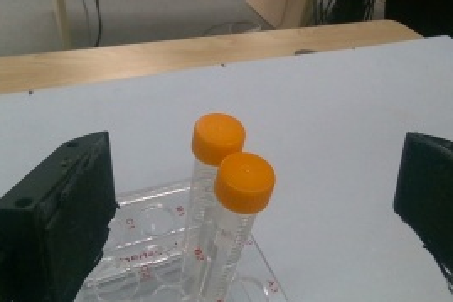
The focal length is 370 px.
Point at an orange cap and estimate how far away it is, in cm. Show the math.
Pixel: (245, 179)
Opposite edges: (235, 211), (253, 155)
Apparent span = sqrt((253 - 235)**2 + (211 - 155)**2) = 59 px
True span ~ 2.2 cm
Depth = focal length * true span / apparent span = 370 * 2.2 / 59 = 13.8 cm
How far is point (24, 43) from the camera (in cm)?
167.7
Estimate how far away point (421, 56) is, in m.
0.506
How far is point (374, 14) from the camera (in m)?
1.516
